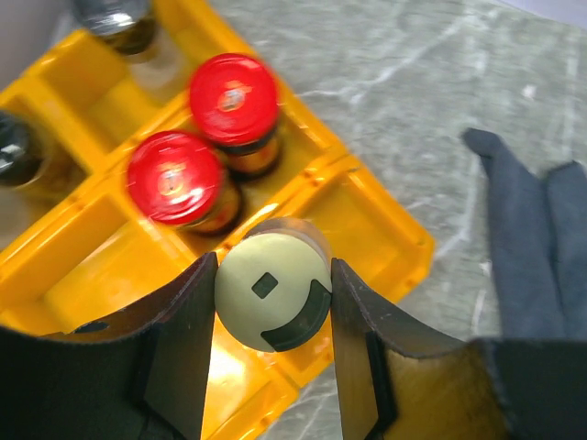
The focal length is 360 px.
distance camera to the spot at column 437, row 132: 38.3 centimeters
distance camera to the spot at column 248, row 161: 29.5 centimeters
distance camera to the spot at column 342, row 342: 10.9 centimeters
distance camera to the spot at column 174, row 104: 30.4 centimeters
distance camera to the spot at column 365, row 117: 38.5 centimeters
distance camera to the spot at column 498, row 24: 39.7 centimeters
